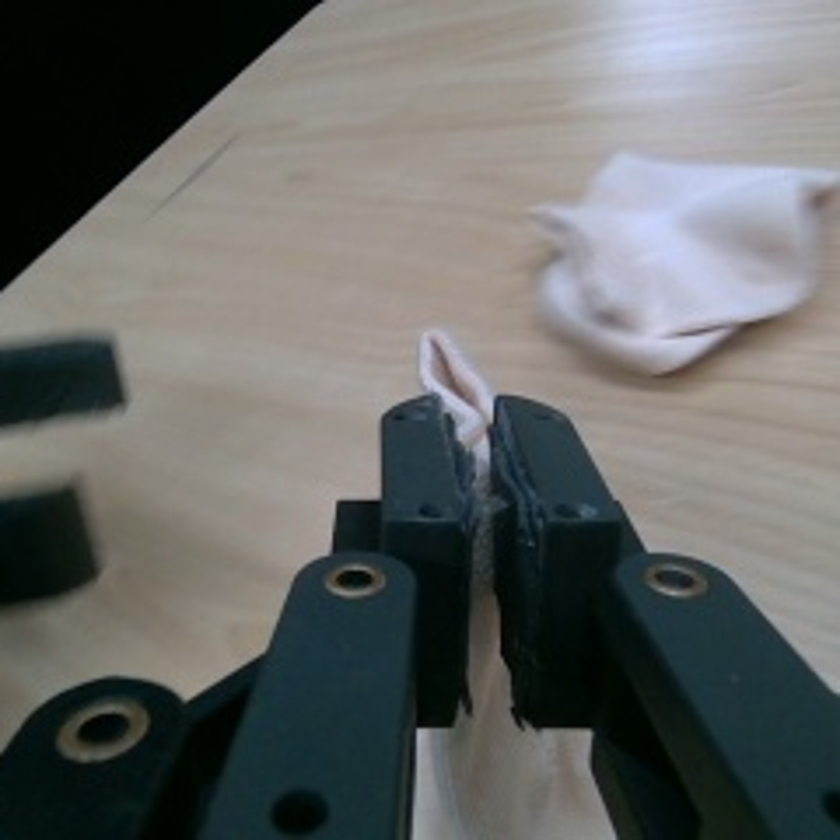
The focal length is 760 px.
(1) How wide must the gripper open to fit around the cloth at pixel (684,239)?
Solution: 7.8 centimeters.
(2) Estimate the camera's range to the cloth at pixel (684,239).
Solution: 24.0 centimeters.
